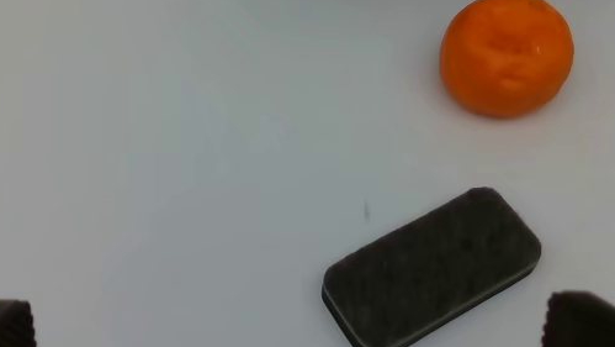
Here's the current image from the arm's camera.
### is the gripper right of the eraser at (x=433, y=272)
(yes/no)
No.

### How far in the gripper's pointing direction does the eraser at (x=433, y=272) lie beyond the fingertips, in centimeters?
It's 22.0cm.

